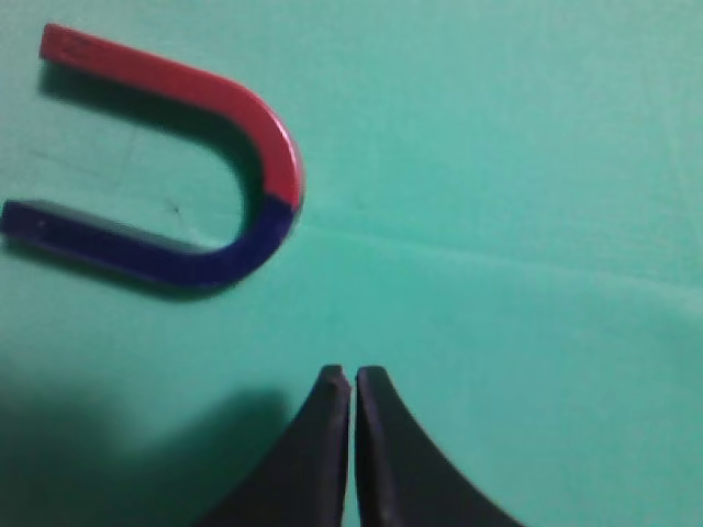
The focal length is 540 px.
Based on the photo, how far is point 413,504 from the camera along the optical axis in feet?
0.220

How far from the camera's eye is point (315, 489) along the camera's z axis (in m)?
0.070

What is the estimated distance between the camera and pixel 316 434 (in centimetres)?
8.5

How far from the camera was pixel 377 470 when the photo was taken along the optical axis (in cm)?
7.6

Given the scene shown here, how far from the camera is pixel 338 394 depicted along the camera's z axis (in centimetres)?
10.0

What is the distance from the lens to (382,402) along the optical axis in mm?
97
